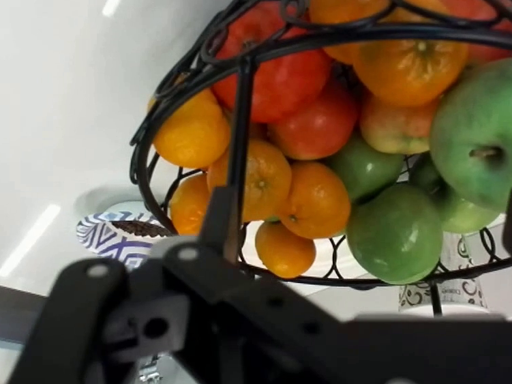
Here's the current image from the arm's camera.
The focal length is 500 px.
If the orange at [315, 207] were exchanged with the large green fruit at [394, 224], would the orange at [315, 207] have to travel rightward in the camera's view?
yes
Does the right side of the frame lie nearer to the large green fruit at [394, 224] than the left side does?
yes
